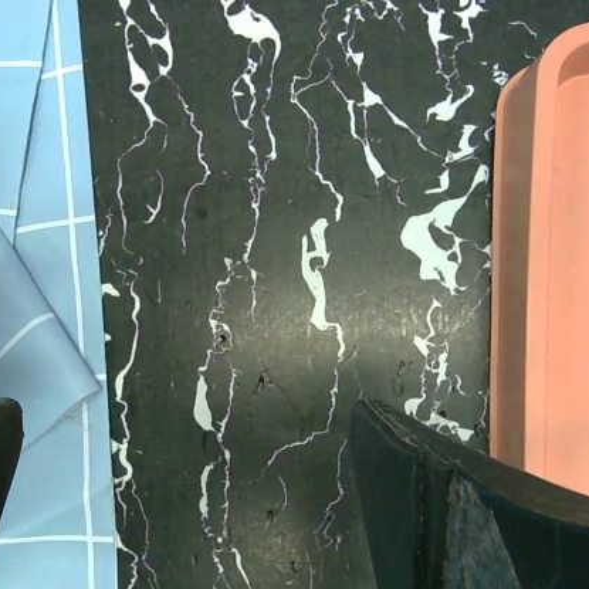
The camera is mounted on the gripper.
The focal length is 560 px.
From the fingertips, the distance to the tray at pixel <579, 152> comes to 0.19 m.
